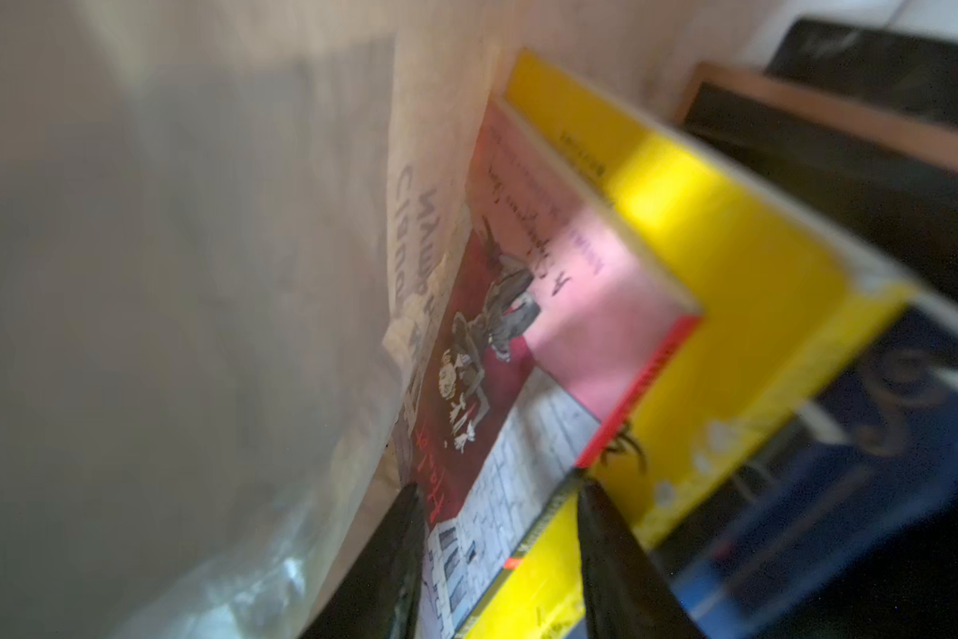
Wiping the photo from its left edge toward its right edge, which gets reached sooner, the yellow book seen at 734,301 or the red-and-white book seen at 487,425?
the red-and-white book

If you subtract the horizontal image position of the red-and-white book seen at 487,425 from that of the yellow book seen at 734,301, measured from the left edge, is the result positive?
yes

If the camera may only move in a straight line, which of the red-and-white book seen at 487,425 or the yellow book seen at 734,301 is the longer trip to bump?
the red-and-white book

